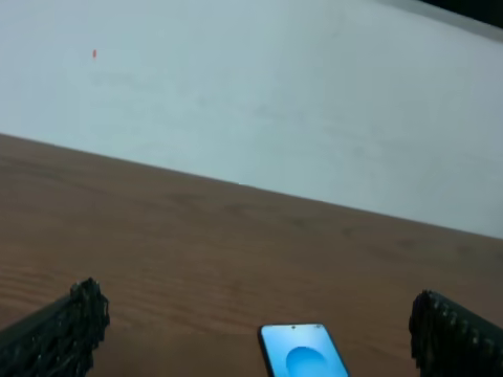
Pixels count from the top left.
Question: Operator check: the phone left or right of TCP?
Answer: Right

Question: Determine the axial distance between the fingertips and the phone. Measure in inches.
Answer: 5.8 in

